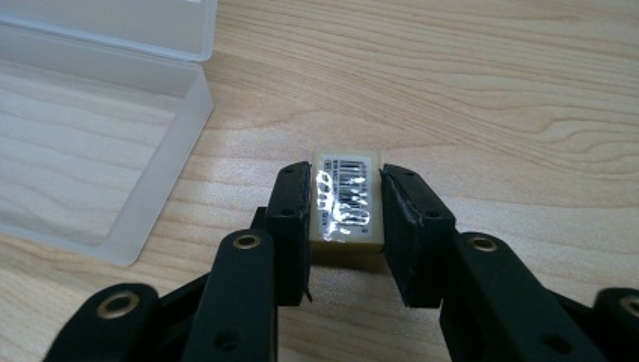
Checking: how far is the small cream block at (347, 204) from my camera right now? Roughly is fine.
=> 3 inches
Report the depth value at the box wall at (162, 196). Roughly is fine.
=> 4 inches
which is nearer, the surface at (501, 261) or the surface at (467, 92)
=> the surface at (501, 261)
